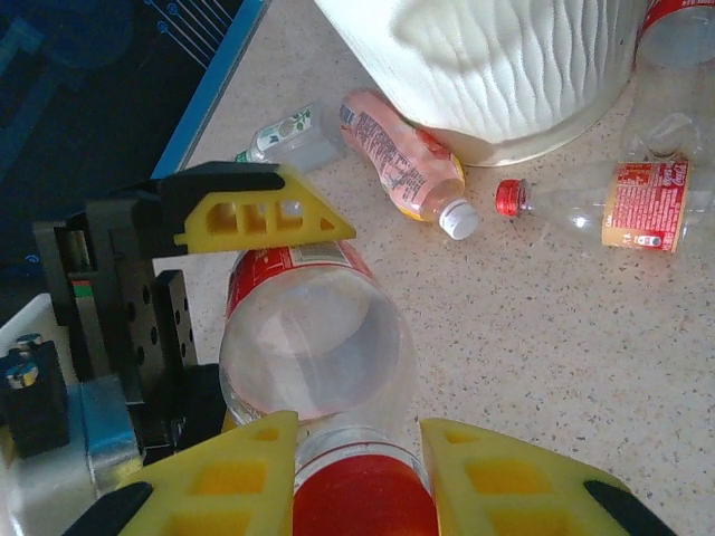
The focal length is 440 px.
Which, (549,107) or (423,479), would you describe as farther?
(549,107)

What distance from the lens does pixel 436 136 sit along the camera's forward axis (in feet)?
1.307

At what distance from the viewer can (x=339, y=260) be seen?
0.488 feet

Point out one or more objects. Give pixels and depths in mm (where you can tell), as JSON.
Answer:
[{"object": "red cap", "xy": [363, 496], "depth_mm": 73}, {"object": "clear plastic bottle", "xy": [318, 347]}, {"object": "pink bottle", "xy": [397, 156], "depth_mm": 396}]

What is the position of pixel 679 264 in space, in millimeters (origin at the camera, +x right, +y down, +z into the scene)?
(233, -6, 314)

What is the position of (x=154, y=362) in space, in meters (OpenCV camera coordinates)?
(-0.077, 0.034, 0.163)

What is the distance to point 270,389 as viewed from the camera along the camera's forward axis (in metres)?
0.134

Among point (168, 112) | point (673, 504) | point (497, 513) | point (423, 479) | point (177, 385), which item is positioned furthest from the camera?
point (168, 112)

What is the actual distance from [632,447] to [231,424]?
266 millimetres

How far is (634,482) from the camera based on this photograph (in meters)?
0.281

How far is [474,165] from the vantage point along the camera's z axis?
0.426 m

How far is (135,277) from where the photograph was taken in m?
0.147

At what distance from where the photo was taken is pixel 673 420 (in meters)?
0.283

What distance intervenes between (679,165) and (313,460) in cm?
31.8

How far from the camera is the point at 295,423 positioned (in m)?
0.083

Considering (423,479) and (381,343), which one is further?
(381,343)

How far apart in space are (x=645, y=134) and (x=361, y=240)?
0.862ft

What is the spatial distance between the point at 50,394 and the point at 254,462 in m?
0.060
